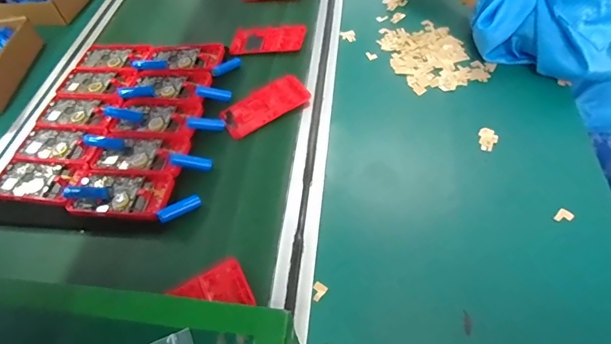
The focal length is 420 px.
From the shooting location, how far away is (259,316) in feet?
0.96

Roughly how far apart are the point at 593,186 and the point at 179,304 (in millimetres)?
430

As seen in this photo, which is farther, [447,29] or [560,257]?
[447,29]

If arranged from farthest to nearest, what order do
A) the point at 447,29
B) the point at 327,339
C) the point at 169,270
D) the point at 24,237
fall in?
the point at 447,29
the point at 24,237
the point at 169,270
the point at 327,339

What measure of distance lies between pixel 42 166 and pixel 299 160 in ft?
1.11

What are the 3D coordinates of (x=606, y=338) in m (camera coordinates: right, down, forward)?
(0.265, 0.147, 0.385)

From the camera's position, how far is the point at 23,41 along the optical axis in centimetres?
68.8

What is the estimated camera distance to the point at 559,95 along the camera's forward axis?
55.5cm

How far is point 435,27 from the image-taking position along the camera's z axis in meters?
0.65

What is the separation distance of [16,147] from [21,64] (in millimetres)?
198

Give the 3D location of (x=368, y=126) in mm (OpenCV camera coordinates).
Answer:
(80, -59, 548)

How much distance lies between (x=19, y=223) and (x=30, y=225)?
0.059ft

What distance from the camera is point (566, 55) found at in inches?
20.77

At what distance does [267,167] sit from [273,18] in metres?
0.32

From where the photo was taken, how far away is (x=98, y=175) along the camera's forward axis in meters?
0.51

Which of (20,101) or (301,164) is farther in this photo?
(20,101)

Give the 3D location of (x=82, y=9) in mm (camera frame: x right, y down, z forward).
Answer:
(-453, -329, 816)

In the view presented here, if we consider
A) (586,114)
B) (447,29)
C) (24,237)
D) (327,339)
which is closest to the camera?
(327,339)

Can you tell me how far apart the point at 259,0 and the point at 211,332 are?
0.63 metres

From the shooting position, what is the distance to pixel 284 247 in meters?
0.44

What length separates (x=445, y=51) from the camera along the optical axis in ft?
2.01

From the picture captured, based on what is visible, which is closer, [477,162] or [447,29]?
[477,162]

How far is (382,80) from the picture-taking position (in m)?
0.59
